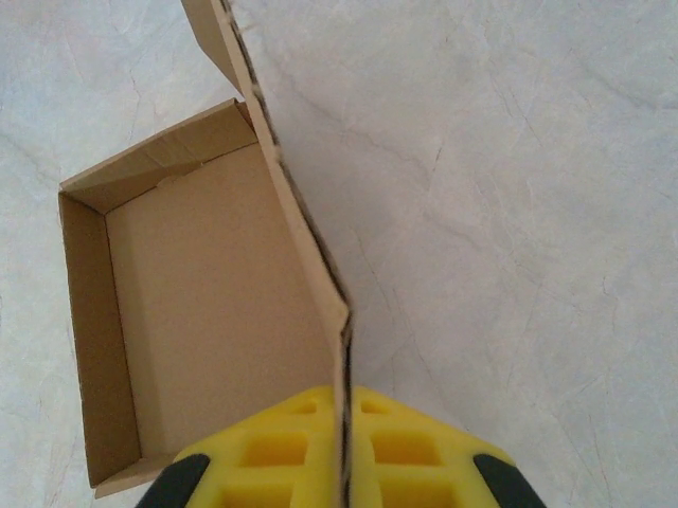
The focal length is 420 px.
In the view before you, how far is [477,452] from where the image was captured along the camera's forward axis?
6.4 centimetres

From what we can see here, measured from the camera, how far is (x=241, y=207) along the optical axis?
290 mm

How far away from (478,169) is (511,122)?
3.9 centimetres

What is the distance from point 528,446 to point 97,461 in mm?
233

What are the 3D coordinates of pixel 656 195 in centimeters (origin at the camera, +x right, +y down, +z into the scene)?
(18.0, -3.4, 23.1)

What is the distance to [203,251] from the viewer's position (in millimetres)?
287

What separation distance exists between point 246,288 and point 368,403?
0.20 m

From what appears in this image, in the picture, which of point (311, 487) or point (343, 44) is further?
point (343, 44)

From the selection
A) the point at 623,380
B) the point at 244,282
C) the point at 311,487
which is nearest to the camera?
the point at 311,487

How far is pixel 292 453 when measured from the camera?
0.238 feet

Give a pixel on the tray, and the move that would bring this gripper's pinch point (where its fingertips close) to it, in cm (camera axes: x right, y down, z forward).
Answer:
(212,316), offset (-8.1, 0.5, 18.0)

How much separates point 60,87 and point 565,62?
1.386 ft

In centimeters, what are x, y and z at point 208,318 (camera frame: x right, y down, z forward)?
(-8.3, 4.1, 27.3)

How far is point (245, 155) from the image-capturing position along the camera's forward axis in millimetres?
302

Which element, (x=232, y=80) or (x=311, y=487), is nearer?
(x=311, y=487)

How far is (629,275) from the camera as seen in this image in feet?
0.73

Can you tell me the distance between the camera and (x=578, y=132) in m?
0.25

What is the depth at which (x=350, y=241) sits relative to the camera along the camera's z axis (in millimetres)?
268
